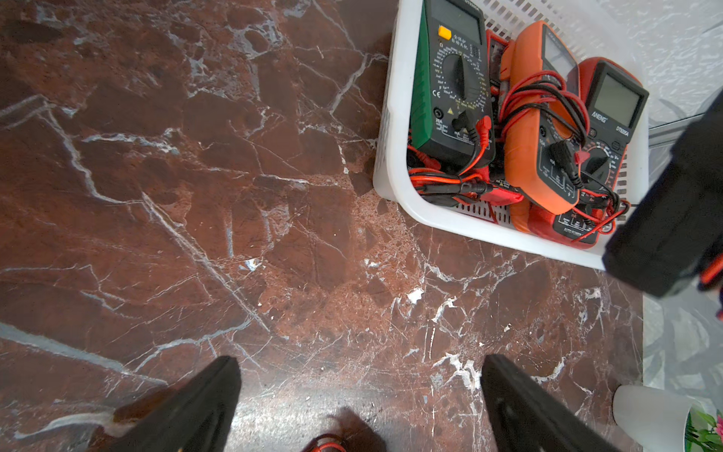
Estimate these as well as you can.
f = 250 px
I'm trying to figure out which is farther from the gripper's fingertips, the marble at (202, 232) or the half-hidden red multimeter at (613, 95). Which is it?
the half-hidden red multimeter
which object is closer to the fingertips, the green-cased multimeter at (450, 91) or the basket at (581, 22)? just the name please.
the green-cased multimeter
